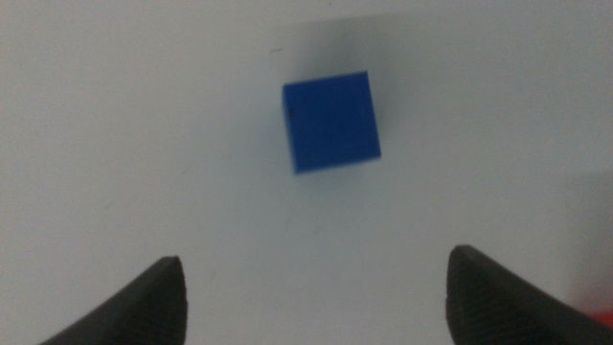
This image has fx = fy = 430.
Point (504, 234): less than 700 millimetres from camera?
Yes.
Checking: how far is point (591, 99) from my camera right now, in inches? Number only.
13.0
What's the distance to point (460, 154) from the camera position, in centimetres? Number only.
31.8
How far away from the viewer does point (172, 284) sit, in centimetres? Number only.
10.8
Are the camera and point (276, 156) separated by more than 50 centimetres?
No.
